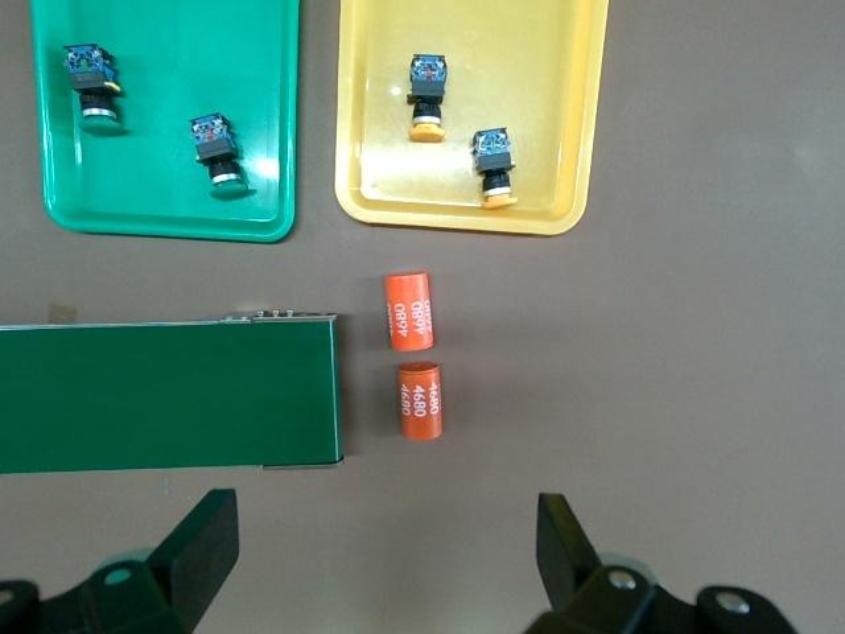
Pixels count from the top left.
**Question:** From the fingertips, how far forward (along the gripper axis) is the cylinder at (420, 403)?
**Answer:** About 38.4 centimeters along the axis.

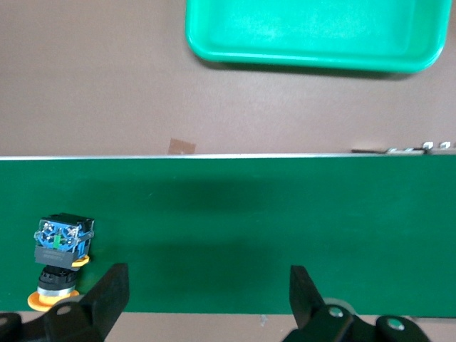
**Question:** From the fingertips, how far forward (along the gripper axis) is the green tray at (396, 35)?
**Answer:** About 14.4 centimeters along the axis.

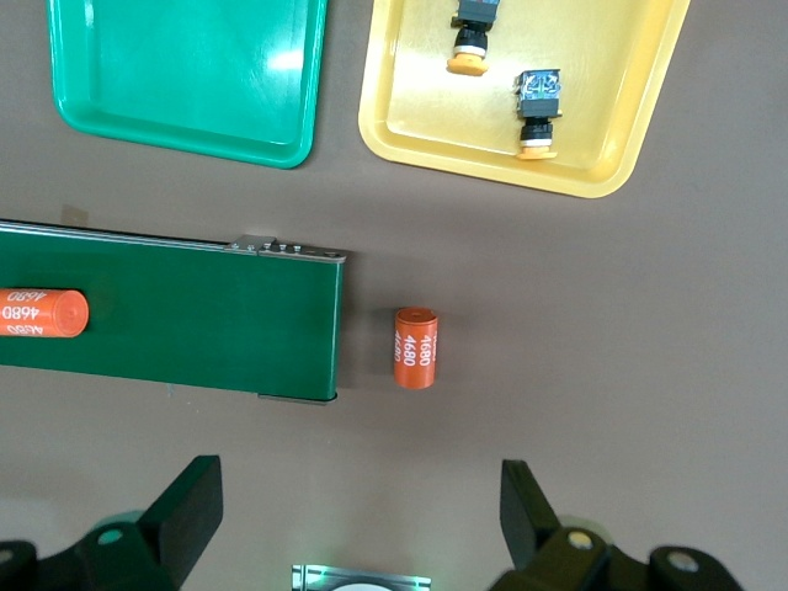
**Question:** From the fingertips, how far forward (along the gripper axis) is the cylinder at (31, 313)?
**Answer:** About 28.5 centimeters along the axis.

